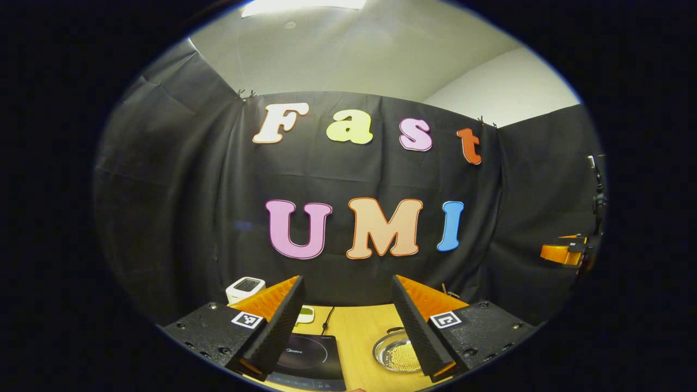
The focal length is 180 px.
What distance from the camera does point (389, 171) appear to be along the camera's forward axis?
772mm

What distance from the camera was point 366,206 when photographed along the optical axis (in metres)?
0.732

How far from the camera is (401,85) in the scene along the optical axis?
172.4cm

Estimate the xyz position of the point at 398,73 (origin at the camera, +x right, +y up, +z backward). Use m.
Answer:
(0.615, 1.716, -1.536)

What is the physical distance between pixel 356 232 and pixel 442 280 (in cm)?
60.9

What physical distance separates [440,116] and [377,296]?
120.7 centimetres

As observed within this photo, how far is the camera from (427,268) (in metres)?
0.761

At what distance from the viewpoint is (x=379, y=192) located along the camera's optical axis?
2.485 ft

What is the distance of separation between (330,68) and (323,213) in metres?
1.972

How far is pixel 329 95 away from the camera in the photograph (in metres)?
0.851

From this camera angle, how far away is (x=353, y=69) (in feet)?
5.001

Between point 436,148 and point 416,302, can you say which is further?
point 436,148

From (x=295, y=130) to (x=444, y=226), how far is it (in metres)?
0.922

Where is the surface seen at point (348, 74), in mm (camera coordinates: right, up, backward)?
(6, 1689, -1608)

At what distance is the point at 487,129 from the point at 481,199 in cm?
57.6

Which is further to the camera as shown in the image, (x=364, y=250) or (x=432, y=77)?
(x=432, y=77)

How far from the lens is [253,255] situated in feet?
2.291

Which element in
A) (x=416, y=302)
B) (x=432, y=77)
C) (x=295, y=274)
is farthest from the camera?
(x=432, y=77)

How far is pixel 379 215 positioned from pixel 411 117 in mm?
652

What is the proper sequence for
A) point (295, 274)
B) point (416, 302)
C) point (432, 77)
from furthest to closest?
point (432, 77) → point (295, 274) → point (416, 302)

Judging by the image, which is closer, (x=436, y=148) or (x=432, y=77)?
(x=436, y=148)

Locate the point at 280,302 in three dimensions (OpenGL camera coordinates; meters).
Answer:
(-0.046, -0.082, -0.093)

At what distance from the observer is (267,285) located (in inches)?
27.31
